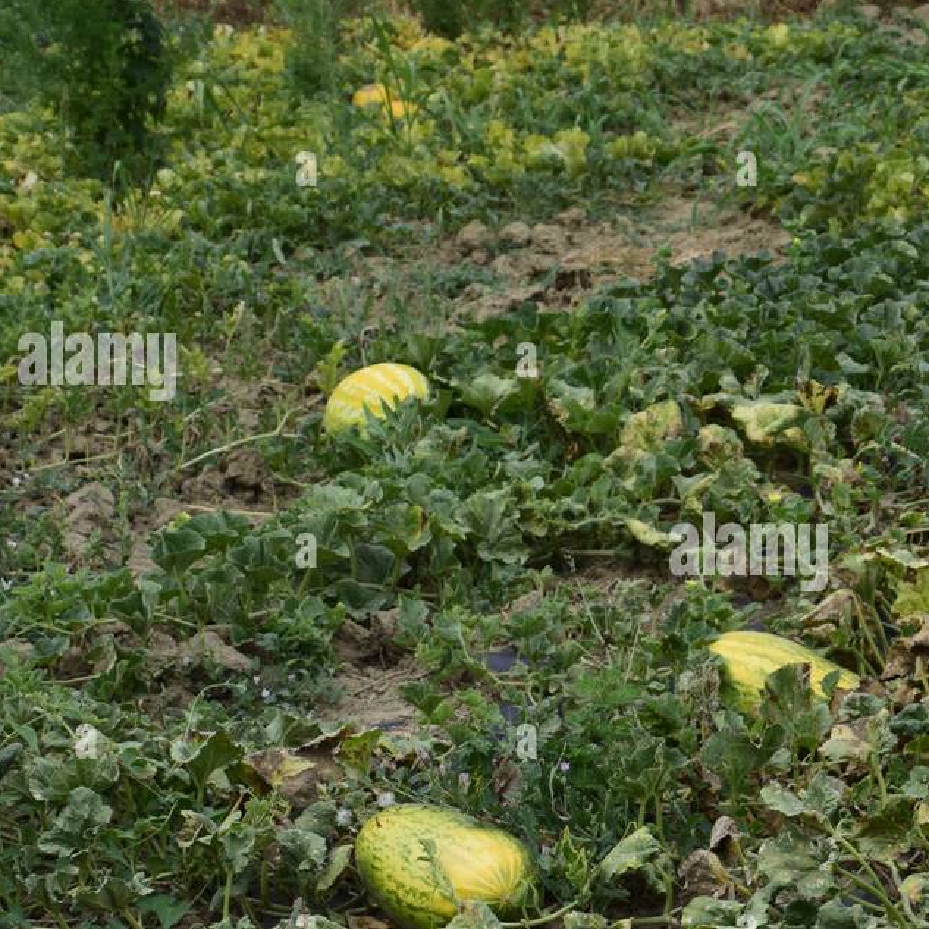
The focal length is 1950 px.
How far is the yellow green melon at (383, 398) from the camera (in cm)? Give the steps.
Edges: (322, 419), (427, 378)
True size: about 35.1 cm
Size in the image = sqrt((427 - 322)^2 + (419 - 378)^2) = 113 px
Depth = focal length * true size / size in the image = 1950 * 35.1 / 113 = 605.7 cm
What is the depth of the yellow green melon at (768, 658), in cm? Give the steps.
Edges: (730, 689), (855, 675)
True size: about 29.9 cm
Size in the image = sqrt((855 - 730)^2 + (689 - 675)^2) = 126 px
Depth = focal length * true size / size in the image = 1950 * 29.9 / 126 = 462.7 cm
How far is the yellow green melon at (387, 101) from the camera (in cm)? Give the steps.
Edges: (355, 91), (413, 110)
True size: about 28.4 cm
Size in the image = sqrt((413 - 355)^2 + (110 - 91)^2) = 61 px
Depth = focal length * true size / size in the image = 1950 * 28.4 / 61 = 907.9 cm
